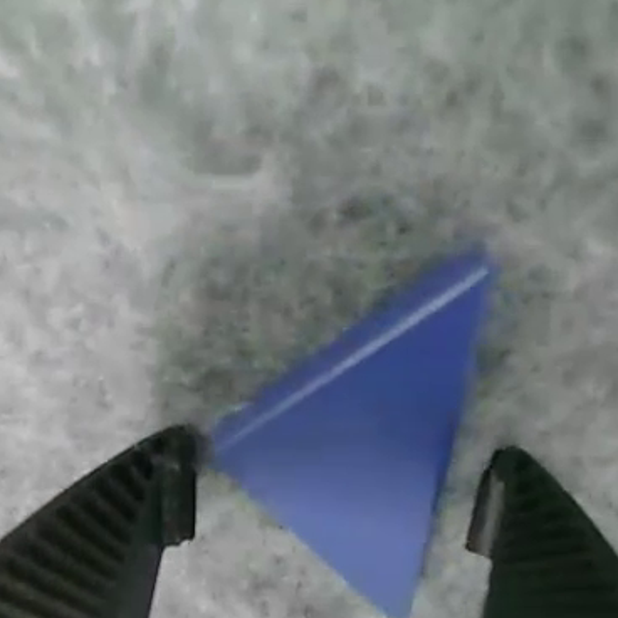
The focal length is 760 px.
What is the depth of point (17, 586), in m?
0.089
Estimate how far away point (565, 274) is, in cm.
9.8
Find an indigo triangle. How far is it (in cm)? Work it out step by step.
Position in the image: (377, 412)
Endpoints: (261, 391), (455, 440)
Size in pixels = sqrt((455 - 261)^2 + (440 - 391)^2) = 200 px
Actual size ≈ 2.9 cm
Distance = focal length * actual size / size in pixels = 760 * 2.9 / 200 = 11.0 cm
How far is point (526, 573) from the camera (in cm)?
9.1
